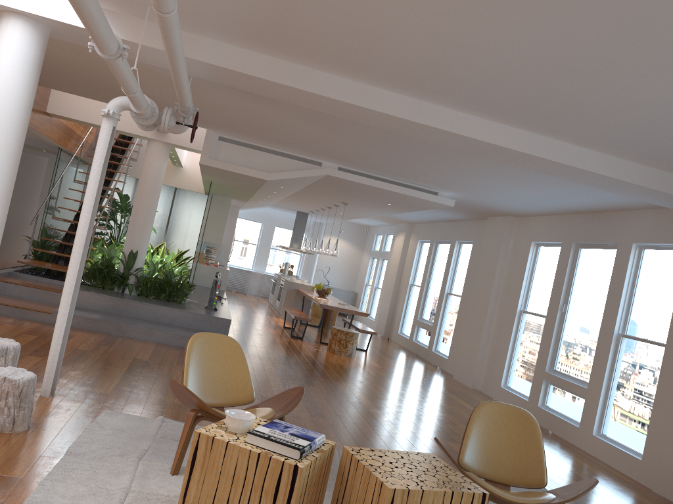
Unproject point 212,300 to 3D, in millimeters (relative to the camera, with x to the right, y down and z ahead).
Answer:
(-1797, 710, 8454)

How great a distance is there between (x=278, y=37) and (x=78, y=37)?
5.12ft

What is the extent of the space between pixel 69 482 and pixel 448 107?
11.8 feet

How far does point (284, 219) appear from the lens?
17.4 metres

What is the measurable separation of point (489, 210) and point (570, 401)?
10.2 feet

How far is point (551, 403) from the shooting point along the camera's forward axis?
7.24m

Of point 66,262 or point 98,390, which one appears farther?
point 66,262

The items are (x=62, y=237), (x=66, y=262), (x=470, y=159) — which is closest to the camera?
(x=470, y=159)

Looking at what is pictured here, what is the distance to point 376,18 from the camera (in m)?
3.24

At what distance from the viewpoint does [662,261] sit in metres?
6.04

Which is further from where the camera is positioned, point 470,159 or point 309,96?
point 470,159

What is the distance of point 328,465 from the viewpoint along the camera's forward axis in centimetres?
293

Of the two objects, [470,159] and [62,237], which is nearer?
[470,159]

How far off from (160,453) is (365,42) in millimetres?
2882

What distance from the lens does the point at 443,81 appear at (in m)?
4.01

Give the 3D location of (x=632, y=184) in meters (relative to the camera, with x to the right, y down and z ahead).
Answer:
(2.52, -0.58, 4.97)

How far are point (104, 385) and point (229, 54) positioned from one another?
113 inches

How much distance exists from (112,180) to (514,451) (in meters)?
8.56

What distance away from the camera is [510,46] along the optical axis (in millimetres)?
3225

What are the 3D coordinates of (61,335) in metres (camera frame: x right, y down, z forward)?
(-2.01, 0.61, 4.27)

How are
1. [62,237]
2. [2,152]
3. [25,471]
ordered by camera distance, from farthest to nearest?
[62,237] > [2,152] > [25,471]

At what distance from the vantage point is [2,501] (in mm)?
2706

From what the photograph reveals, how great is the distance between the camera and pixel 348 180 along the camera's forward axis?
302 inches
